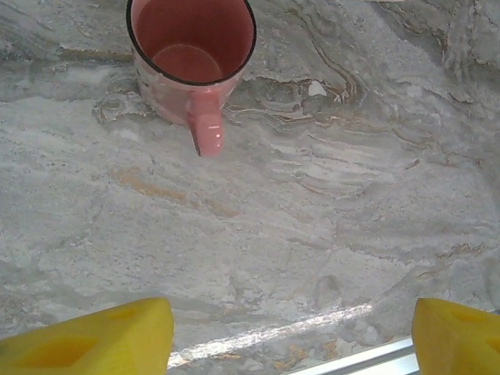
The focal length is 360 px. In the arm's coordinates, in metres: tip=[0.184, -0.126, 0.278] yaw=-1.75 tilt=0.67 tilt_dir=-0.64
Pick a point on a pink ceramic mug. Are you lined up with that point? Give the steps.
Pink ceramic mug: pixel (190, 19)
Where the gripper would land if lowered vertically: (199, 256)
Offset right in the image ≈ -0.021 m
Offset up in the image ≈ 0.202 m
Image right, in the arm's axes = (cos(yaw), sin(yaw)) = (cos(-1.75), sin(-1.75)) = (-0.178, -0.984)
Image up, in the arm's axes = (-sin(yaw), cos(yaw)) = (0.984, -0.178)
Move = offset right * image right + offset up * image up = -0.021 * (-0.178, -0.984) + 0.202 * (0.984, -0.178) = (0.203, -0.015) m
New position = tip + move = (0.184, -0.126) + (0.203, -0.015) = (0.387, -0.141) m
Distance to move = sqrt(0.203^2 + (-0.015)^2) = 0.204 m
Lined up (within 0.02 m)? 0.204 >= 0.02, so no
